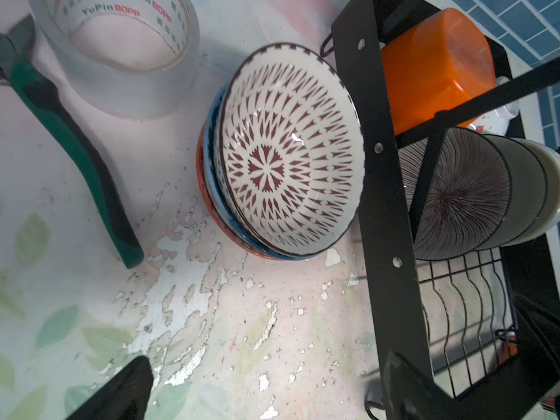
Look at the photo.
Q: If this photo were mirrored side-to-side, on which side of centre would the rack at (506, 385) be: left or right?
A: left
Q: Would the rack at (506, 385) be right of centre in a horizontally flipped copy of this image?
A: no
